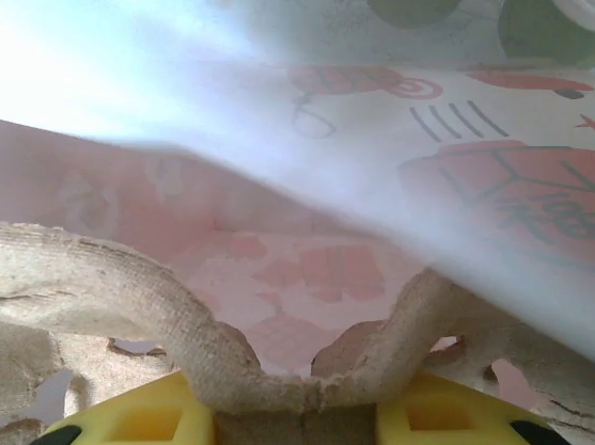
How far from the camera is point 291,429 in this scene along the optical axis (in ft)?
0.21

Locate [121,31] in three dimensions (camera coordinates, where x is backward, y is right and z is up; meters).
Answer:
(-0.318, -0.138, 0.149)

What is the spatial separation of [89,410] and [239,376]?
0.03 metres

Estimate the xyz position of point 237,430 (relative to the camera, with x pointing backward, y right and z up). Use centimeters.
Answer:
(-6.5, -0.9, -3.3)

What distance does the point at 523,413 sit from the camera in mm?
66

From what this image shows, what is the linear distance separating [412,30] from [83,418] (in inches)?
11.46

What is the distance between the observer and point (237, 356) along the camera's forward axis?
0.07m

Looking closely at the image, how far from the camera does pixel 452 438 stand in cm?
5.9

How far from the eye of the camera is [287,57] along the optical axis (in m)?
0.29

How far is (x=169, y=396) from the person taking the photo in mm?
72

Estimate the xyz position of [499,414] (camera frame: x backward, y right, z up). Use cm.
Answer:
(-6.5, 3.1, -3.0)

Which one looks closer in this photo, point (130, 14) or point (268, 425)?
point (268, 425)

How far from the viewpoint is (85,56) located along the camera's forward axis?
0.32 m

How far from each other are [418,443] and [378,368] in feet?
0.04

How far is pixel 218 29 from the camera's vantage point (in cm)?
30.4

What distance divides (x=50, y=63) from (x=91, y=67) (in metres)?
0.04

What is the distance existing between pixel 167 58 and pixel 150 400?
29.6cm

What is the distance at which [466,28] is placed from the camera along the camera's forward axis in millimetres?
274

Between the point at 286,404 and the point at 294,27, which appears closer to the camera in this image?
the point at 286,404

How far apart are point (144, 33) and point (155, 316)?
12.28 inches
